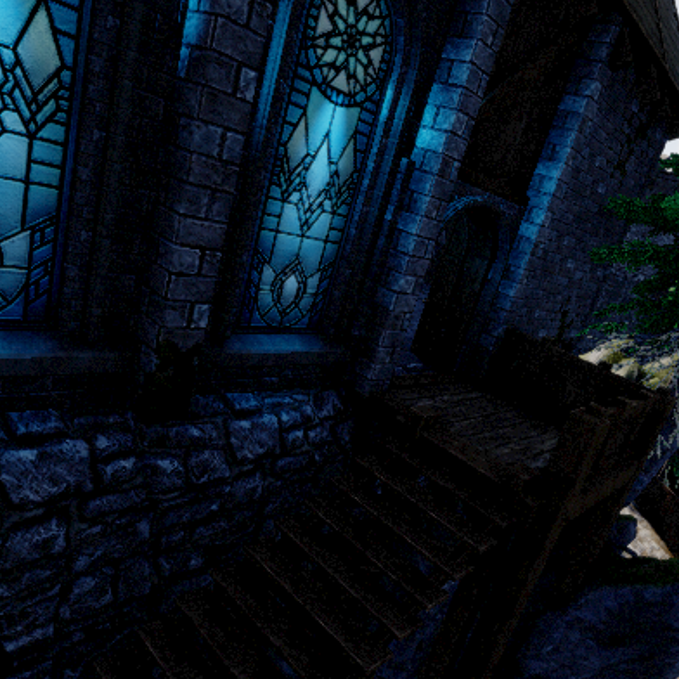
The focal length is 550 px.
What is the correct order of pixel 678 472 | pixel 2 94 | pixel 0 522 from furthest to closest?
pixel 678 472, pixel 0 522, pixel 2 94

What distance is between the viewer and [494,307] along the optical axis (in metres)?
9.30

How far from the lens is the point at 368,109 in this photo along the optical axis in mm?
6240

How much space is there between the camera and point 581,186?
10.1 metres

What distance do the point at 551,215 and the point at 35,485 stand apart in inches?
312

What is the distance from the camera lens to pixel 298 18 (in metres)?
5.24

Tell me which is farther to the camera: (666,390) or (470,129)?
(666,390)

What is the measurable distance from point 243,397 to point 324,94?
10.8 ft

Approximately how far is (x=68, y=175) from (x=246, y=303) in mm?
2068

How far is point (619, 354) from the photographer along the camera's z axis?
14976 millimetres

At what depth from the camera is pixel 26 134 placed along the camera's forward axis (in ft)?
14.2

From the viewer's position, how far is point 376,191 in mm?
6616

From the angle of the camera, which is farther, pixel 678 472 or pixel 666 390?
pixel 678 472

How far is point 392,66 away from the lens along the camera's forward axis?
6.24 metres

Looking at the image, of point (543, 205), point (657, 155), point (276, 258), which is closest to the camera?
point (276, 258)

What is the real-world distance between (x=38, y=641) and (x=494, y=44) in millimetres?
7553

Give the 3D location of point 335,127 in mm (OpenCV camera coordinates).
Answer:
(2, -2180, 6040)

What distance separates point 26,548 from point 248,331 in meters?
2.85

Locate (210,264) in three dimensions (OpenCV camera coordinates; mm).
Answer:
(-1085, -627, 5064)

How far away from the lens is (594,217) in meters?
11.1

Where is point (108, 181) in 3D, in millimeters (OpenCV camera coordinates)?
(-1736, -1187, 4617)

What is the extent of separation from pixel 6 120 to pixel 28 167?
0.32 m

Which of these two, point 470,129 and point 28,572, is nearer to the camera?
point 28,572
